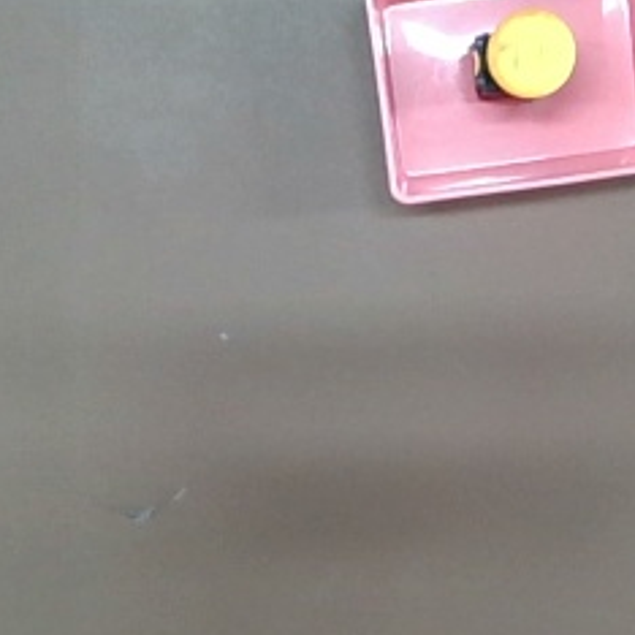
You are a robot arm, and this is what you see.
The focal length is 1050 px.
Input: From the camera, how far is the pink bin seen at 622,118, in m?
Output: 0.54 meters
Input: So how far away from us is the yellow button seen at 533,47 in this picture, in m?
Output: 0.46 meters
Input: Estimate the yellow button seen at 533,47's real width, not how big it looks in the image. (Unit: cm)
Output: 4 centimeters
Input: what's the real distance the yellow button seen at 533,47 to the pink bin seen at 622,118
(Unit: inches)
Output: 4 inches
